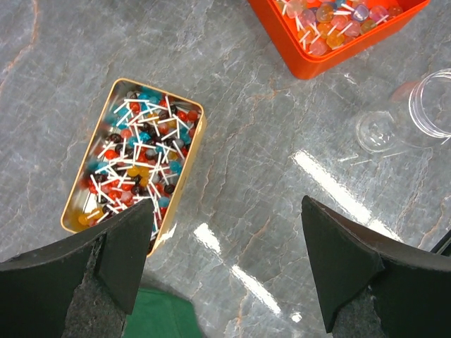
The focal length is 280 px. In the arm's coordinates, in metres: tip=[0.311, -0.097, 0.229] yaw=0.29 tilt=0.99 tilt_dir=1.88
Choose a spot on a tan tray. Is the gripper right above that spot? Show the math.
Tan tray: pixel (79, 204)
Spot straight below the gripper: (233, 202)
Offset right in the picture ≈ -0.195 m
Offset up in the picture ≈ -0.002 m
Picture right, in the arm's axes = (cos(yaw), sin(yaw)) = (cos(0.29), sin(0.29)) = (0.958, 0.286)
Picture up, in the arm's axes = (-sin(yaw), cos(yaw)) = (-0.286, 0.958)
Move = offset right · picture right + offset up · picture up = -0.195 · (0.958, 0.286) + (-0.002) · (-0.286, 0.958) = (-0.186, -0.058) m
Goal = tip + move = (0.311, -0.097) + (-0.186, -0.058) = (0.125, -0.155) m
Distance to move = √((-0.186)² + (-0.058)²) = 0.195 m
Lined up (within 0.02 m)? 0.195 ≥ 0.02, so no
